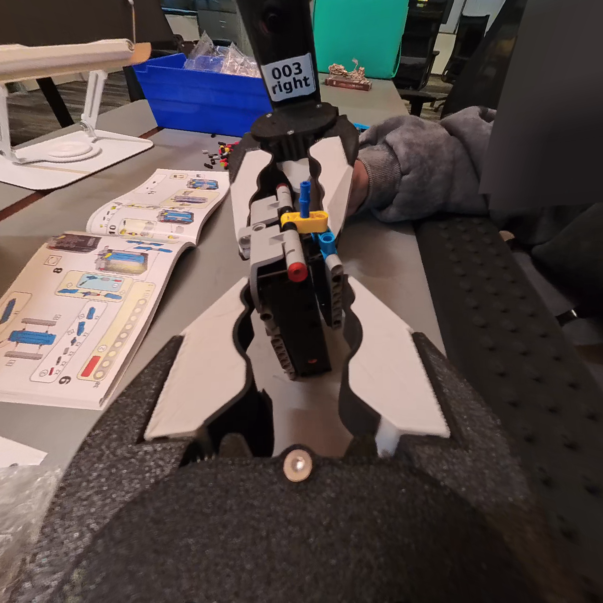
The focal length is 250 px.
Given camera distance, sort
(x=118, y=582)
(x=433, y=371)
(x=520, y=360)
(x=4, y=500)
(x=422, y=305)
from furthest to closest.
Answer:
(x=422, y=305) > (x=520, y=360) > (x=4, y=500) > (x=433, y=371) > (x=118, y=582)

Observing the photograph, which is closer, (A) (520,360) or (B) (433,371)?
(B) (433,371)

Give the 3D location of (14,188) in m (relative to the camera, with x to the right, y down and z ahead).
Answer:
(-0.395, -0.155, 0.348)

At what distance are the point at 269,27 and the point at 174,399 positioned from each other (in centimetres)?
23.5

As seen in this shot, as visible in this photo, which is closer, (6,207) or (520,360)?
(520,360)

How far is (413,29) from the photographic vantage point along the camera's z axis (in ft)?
8.192

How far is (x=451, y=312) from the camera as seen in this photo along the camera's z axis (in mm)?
229

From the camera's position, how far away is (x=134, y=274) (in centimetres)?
23.4

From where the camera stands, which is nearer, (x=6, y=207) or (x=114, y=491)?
(x=114, y=491)

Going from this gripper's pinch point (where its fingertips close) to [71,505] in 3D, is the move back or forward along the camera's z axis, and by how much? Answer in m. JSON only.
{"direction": "back", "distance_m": 0.104}

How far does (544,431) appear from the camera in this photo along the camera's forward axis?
0.158 m

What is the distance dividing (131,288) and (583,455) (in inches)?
13.55

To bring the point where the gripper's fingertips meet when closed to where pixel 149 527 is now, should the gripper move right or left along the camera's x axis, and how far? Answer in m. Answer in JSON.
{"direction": "left", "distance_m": 0.026}

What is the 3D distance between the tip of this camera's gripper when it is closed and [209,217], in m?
0.235

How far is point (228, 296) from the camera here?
4.41 inches

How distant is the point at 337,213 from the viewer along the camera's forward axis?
0.504 feet

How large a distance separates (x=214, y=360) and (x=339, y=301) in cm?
7.9

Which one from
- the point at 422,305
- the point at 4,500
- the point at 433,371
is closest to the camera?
the point at 433,371

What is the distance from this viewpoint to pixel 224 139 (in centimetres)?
52.7

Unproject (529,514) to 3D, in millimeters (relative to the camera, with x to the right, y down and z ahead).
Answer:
(44, 41, 48)

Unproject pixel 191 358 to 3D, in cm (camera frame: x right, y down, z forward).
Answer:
(-3.6, 1.8, 8.1)

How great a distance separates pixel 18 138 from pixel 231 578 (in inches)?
133.87

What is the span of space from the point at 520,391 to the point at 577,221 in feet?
0.672

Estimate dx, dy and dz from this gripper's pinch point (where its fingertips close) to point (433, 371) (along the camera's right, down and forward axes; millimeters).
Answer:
(40, 36, -75)

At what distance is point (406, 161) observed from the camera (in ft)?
0.932

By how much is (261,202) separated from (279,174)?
7.3 centimetres

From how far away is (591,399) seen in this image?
0.173 m
